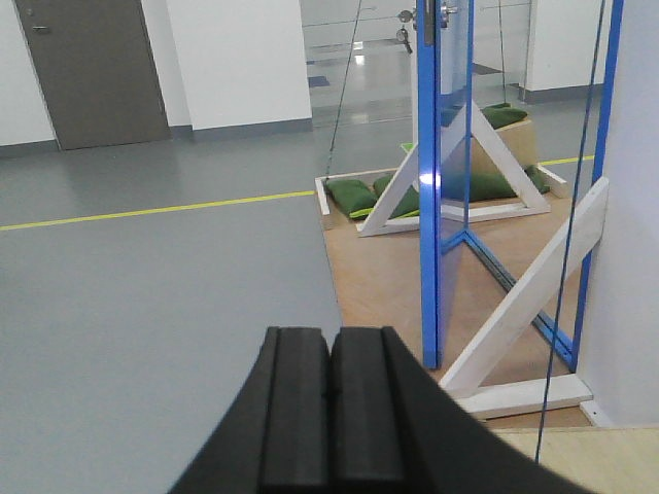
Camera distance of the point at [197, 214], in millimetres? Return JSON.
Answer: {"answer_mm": 2788}
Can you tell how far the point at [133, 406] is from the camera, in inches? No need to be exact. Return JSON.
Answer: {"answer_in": 58}
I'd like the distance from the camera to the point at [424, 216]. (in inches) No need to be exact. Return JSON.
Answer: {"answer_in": 50}
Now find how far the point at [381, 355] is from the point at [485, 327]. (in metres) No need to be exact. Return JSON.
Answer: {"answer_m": 1.21}
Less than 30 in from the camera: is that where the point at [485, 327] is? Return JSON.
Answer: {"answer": false}
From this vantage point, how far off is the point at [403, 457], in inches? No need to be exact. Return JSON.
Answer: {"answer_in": 3}
